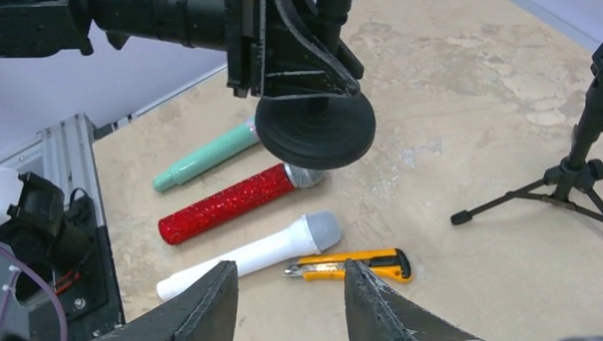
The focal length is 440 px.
The camera's distance to the spot at pixel x=67, y=299 comes out to 0.560 m.
The spot at pixel x=371, y=245 appears at a camera distance of 0.507 m.
As the crow flies, the spot at pixel x=339, y=223 to the spot at pixel x=549, y=149 is 0.264 m.
Of the spot at pixel x=39, y=38 and the spot at pixel x=549, y=149, the one in front from the camera's view is the spot at pixel x=39, y=38.
The nearer to the camera, of the spot at pixel x=64, y=65 and the spot at pixel x=339, y=223, is the spot at pixel x=339, y=223.
